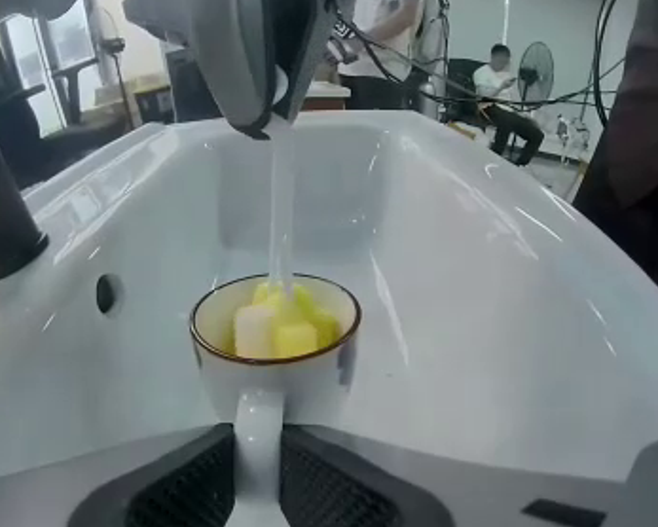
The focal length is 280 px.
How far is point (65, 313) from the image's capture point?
10.1 centimetres

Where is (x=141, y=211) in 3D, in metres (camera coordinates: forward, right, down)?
(0.181, -0.137, -0.042)

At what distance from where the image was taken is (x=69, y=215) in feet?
0.468

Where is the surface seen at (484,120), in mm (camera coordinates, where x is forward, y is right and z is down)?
(2780, 1643, -1456)

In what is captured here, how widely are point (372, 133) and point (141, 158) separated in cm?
26.3

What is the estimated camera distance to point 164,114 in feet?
8.967

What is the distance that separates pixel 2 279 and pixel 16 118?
1048 mm

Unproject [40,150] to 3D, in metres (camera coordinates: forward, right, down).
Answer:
(0.744, -1.109, -0.495)

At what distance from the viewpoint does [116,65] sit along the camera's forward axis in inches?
87.62

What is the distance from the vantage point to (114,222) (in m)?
0.151

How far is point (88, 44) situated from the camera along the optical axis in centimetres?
232.9

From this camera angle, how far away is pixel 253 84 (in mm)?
105

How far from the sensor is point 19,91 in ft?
1.489

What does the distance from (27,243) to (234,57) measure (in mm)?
140

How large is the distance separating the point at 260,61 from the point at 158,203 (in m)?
0.158

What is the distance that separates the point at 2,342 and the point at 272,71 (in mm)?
164

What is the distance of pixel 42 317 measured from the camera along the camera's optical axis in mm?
88
